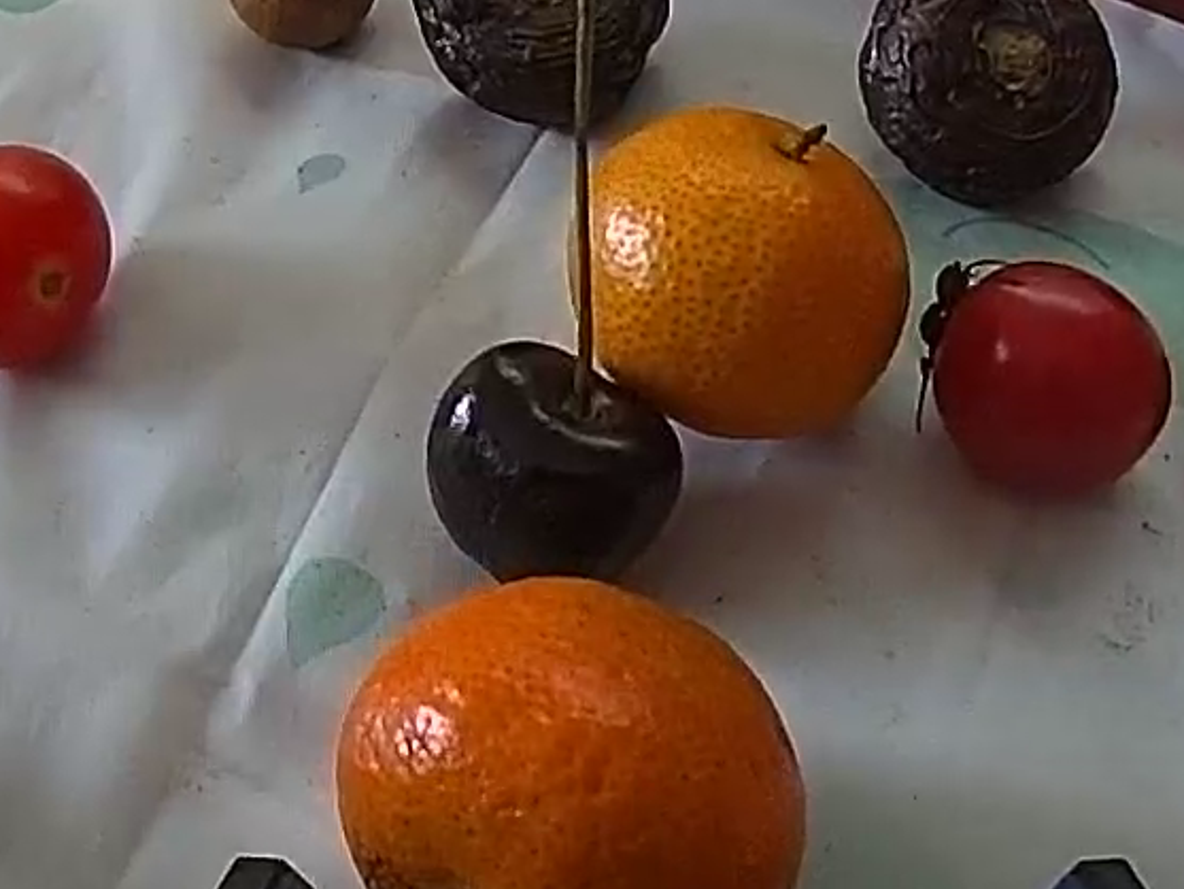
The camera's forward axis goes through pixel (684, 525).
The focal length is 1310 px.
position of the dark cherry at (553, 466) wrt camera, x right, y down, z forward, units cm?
-1.4, -0.8, 13.5
